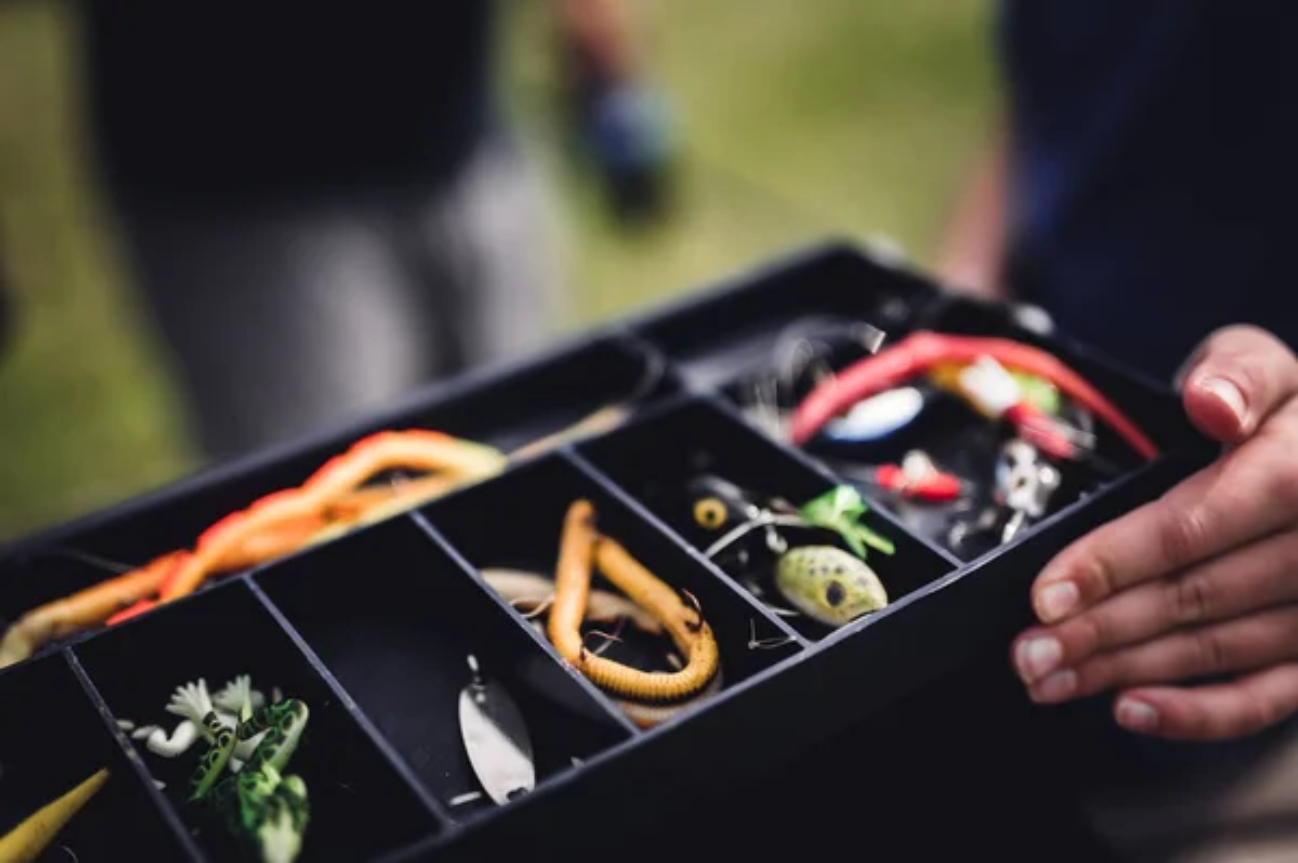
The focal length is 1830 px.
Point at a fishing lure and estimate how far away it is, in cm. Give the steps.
Position in the image: (963, 353)
Edges: (820, 383), (1154, 444)
Size in the image = sqrt((1154 - 820)**2 + (444 - 383)**2) = 340 px
True size ~ 10.9 cm
Distance = focal length * true size / size in the image = 1830 * 10.9 / 340 = 58.7 cm
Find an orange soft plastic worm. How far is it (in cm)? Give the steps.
Position in the image: (641, 595)
Edges: (563, 524), (689, 699)
Size in the image = sqrt((689 - 563)**2 + (699 - 524)**2) = 216 px
True size ~ 6.1 cm
Distance = focal length * true size / size in the image = 1830 * 6.1 / 216 = 51.7 cm
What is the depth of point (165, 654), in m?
0.51
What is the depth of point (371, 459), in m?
0.56
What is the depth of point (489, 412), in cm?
60.2
